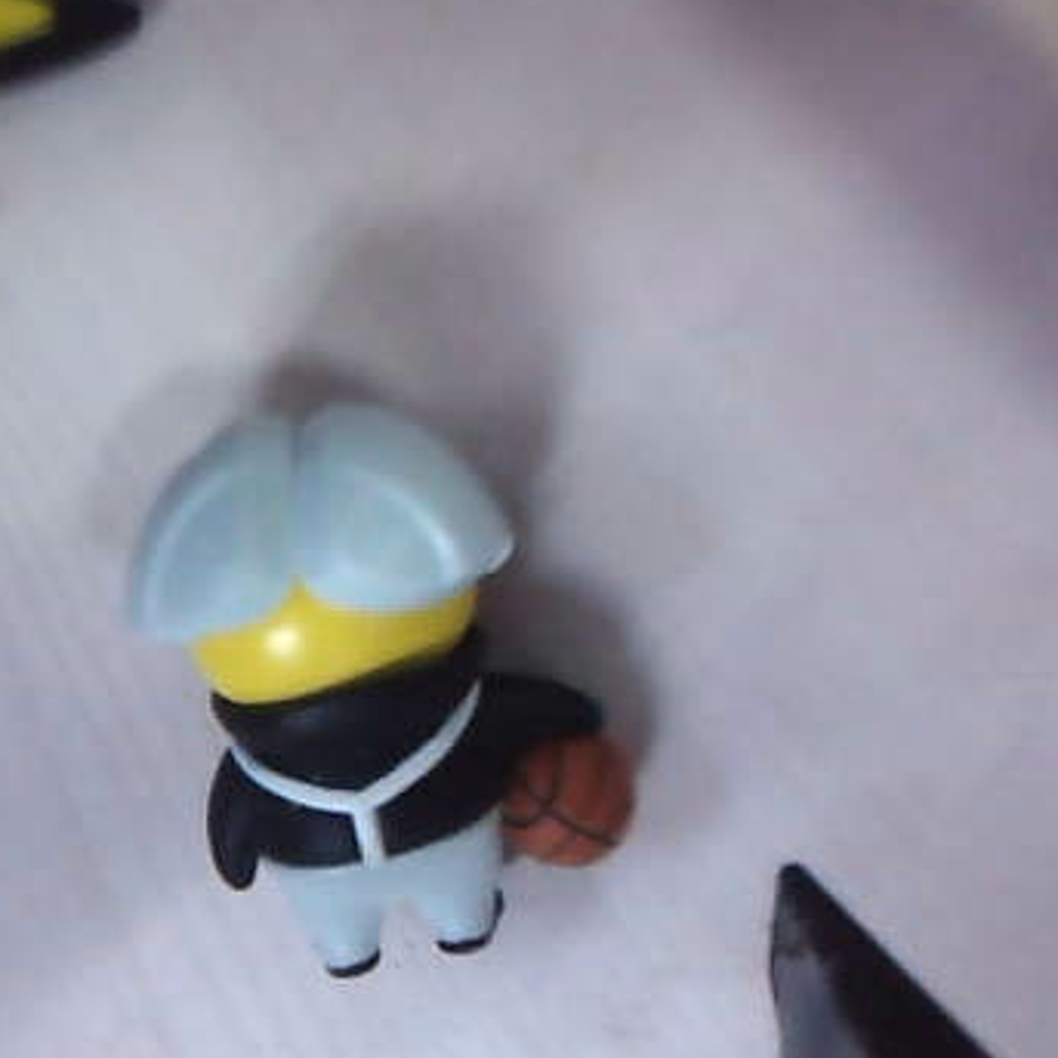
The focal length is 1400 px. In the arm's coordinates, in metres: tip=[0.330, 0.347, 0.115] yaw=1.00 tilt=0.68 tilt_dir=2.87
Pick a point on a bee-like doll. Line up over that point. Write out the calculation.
Bee-like doll: at (350, 677)
Where the gripper would land: (429, 757)
Error right in the image ~ -0.008 m
Error up in the image ~ 0.008 m
Image right, in the arm's axes = (cos(yaw), sin(yaw)) = (cos(1.00), sin(1.00)) = (0.540, 0.841)
Image up, in the arm's axes = (-sin(yaw), cos(yaw)) = (-0.841, 0.540)
Move = error right * image right + error up * image up = -0.008 * (0.540, 0.841) + 0.008 * (-0.841, 0.540) = (-0.011, -0.002) m
Goal = tip + move = (0.330, 0.347) + (-0.011, -0.002) = (0.319, 0.345) m
Length of the move = sqrt((-0.011)**2 + (-0.002)**2) = 0.011 m
Already lined up (within 0.02 m)? 0.011 < 0.02, so yes
